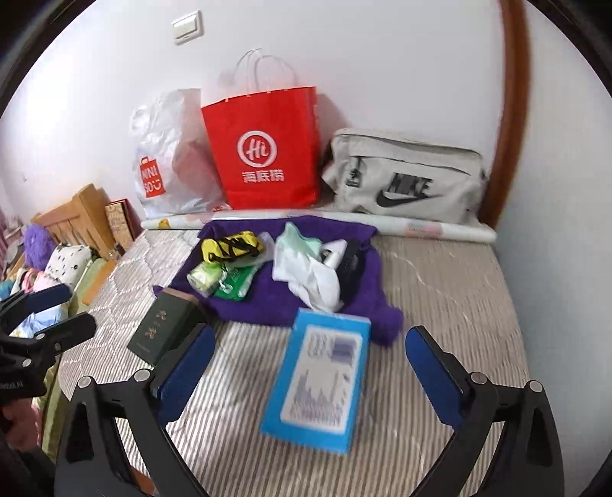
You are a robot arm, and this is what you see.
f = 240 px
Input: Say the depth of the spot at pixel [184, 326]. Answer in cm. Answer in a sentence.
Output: Its depth is about 28.2 cm.
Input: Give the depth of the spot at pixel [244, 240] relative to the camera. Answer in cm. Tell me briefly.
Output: 40.6 cm, roughly.
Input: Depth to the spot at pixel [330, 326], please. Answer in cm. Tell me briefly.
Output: About 26.5 cm from the camera.
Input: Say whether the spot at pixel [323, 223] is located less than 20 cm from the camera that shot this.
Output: no
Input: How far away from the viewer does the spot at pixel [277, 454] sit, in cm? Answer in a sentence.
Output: It's about 20.5 cm away.
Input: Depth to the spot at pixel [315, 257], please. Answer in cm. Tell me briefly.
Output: 37.6 cm from the camera.
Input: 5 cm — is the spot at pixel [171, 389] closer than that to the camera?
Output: no
